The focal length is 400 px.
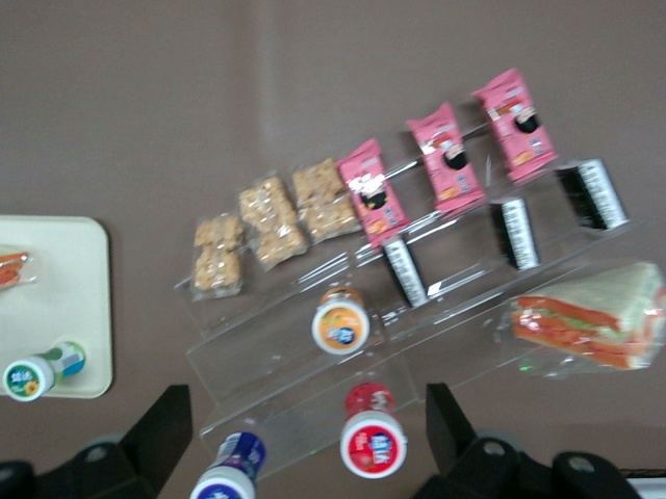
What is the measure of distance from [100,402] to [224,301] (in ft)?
0.823

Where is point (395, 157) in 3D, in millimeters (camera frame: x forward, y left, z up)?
(546, -79, 126)

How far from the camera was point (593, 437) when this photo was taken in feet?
1.872

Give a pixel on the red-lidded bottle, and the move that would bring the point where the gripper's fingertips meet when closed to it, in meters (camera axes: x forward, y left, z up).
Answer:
[373,444], offset (0.188, -0.040, -0.114)

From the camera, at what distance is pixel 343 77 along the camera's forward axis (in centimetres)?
54.0

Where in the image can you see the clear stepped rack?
[303,342]

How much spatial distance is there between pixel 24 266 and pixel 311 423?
18.84 inches

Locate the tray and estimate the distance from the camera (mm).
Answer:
(52, 291), 583 mm

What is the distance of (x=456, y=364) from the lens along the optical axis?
1.863 feet

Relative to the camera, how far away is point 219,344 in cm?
58.1

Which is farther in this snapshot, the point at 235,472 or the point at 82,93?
the point at 82,93

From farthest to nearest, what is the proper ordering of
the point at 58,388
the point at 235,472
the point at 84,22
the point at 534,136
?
the point at 58,388, the point at 84,22, the point at 534,136, the point at 235,472

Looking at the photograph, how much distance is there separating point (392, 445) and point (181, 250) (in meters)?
0.392

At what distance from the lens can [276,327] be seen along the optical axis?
574mm

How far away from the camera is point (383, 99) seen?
54.0 centimetres

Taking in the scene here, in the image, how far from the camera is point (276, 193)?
0.523 m

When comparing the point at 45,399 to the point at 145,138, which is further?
the point at 45,399

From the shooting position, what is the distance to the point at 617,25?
51.9 cm

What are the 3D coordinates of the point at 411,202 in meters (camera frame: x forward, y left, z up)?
(0.549, -0.101, 0.066)

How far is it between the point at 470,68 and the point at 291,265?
36.0cm
